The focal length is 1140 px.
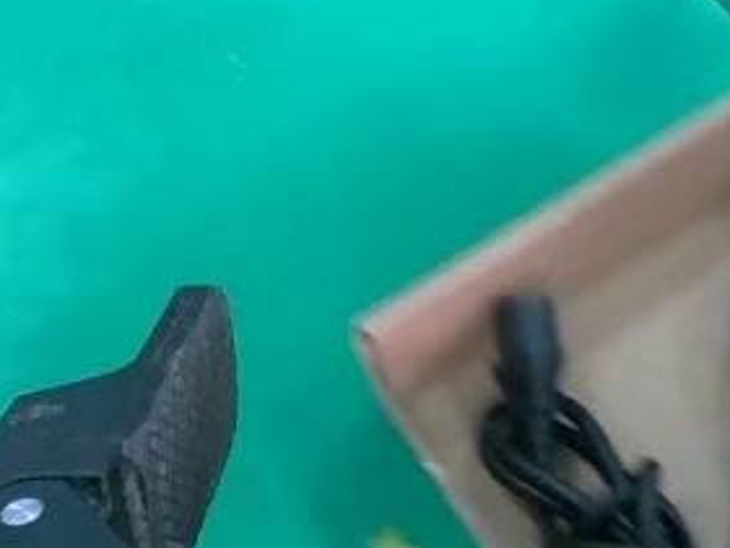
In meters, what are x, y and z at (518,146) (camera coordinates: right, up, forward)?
(0.065, 0.053, 0.471)

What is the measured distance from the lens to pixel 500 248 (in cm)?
37.5

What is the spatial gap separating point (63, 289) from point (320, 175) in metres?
0.109

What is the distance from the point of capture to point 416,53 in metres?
0.510

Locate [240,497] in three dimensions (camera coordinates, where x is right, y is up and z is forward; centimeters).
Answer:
(-4.0, -7.5, 39.0)

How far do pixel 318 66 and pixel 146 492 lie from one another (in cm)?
40.9

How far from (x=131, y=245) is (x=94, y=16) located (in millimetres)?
140

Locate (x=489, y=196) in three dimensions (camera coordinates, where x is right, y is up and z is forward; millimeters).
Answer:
(51, 31, 456)

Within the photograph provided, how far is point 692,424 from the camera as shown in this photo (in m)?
0.377

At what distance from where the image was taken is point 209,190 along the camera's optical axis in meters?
0.475

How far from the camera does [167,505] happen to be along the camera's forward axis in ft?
0.410

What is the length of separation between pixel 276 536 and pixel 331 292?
99 millimetres

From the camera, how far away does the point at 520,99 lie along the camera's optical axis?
1.596ft

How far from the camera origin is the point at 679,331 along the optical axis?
0.400 metres

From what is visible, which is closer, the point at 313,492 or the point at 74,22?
the point at 313,492

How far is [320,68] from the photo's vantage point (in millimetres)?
510

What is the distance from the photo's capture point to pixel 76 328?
441 mm

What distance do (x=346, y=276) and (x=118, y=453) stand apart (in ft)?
1.073

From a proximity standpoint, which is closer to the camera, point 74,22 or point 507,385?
point 507,385

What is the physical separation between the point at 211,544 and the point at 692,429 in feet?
0.539
